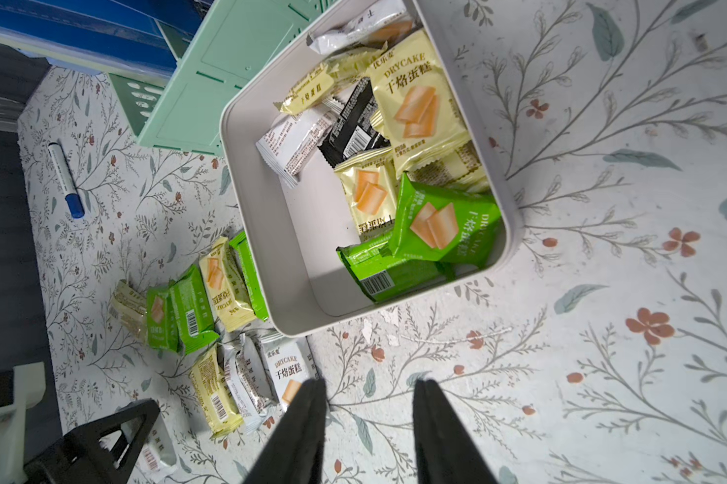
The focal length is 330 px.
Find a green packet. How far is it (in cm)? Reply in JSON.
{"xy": [447, 225], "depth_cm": 20.4}
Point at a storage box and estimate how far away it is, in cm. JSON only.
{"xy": [299, 223], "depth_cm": 30.9}
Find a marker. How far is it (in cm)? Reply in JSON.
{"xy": [73, 200], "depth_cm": 53.7}
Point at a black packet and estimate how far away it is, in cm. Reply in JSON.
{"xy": [352, 136], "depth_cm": 26.1}
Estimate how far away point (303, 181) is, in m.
0.31
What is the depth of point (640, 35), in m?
0.19
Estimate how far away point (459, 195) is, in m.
0.20
